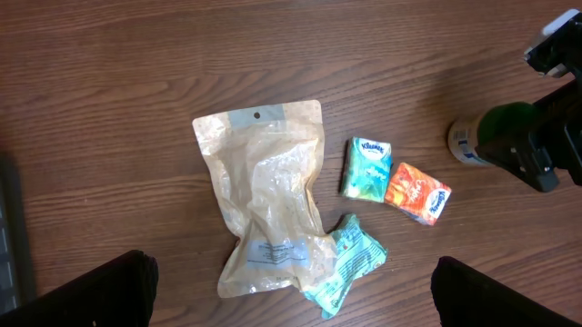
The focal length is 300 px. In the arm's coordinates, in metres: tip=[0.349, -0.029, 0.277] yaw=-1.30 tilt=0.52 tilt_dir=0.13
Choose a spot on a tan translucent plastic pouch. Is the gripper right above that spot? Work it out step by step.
Tan translucent plastic pouch: at (268, 195)
Where the gripper would land: (273, 207)
Gap right in the image: about -0.006 m
Gap up in the image: about 0.013 m
Image right, in the arm's axes = (cos(yaw), sin(yaw)) = (cos(-1.30), sin(-1.30)) = (0.267, -0.964)
Image up, in the arm's axes = (-sin(yaw), cos(yaw)) = (0.964, 0.267)
Move = gap right * image right + gap up * image up = -0.006 * (0.267, -0.964) + 0.013 * (0.964, 0.267) = (0.011, 0.009) m
New position = tip + move = (0.349, -0.029) + (0.011, 0.009) = (0.360, -0.020) m
Distance to move = sqrt(0.011^2 + 0.009^2) = 0.014 m
Lined up (within 0.02 m)? 0.014 < 0.02, so yes
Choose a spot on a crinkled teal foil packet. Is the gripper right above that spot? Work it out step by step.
Crinkled teal foil packet: at (350, 263)
Where the gripper would land: (273, 207)
Gap right in the image: about 0.093 m
Gap up in the image: about -0.069 m
Image right, in the arm's axes = (cos(yaw), sin(yaw)) = (cos(-1.30), sin(-1.30)) = (0.267, -0.964)
Image up, in the arm's axes = (-sin(yaw), cos(yaw)) = (0.964, 0.267)
Move = gap right * image right + gap up * image up = 0.093 * (0.267, -0.964) + (-0.069) * (0.964, 0.267) = (-0.042, -0.108) m
New position = tip + move = (0.349, -0.029) + (-0.042, -0.108) = (0.307, -0.137) m
Distance to move = sqrt((-0.042)^2 + (-0.108)^2) = 0.116 m
Lined up (within 0.02 m)? 0.116 >= 0.02, so no
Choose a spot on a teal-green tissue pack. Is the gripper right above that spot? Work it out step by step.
Teal-green tissue pack: at (366, 168)
Where the gripper would land: (273, 207)
Gap right in the image: about 0.112 m
Gap up in the image: about 0.046 m
Image right, in the arm's axes = (cos(yaw), sin(yaw)) = (cos(-1.30), sin(-1.30)) = (0.267, -0.964)
Image up, in the arm's axes = (-sin(yaw), cos(yaw)) = (0.964, 0.267)
Move = gap right * image right + gap up * image up = 0.112 * (0.267, -0.964) + 0.046 * (0.964, 0.267) = (0.074, -0.096) m
New position = tip + move = (0.349, -0.029) + (0.074, -0.096) = (0.423, -0.125) m
Distance to move = sqrt(0.074^2 + (-0.096)^2) = 0.121 m
Lined up (within 0.02 m)? 0.121 >= 0.02, so no
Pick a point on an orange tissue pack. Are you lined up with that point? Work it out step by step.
Orange tissue pack: at (418, 193)
Where the gripper would land: (273, 207)
Gap right in the image: about 0.180 m
Gap up in the image: about 0.016 m
Image right, in the arm's axes = (cos(yaw), sin(yaw)) = (cos(-1.30), sin(-1.30)) = (0.267, -0.964)
Image up, in the arm's axes = (-sin(yaw), cos(yaw)) = (0.964, 0.267)
Move = gap right * image right + gap up * image up = 0.180 * (0.267, -0.964) + 0.016 * (0.964, 0.267) = (0.063, -0.169) m
New position = tip + move = (0.349, -0.029) + (0.063, -0.169) = (0.412, -0.198) m
Distance to move = sqrt(0.063^2 + (-0.169)^2) = 0.180 m
Lined up (within 0.02 m)? 0.180 >= 0.02, so no
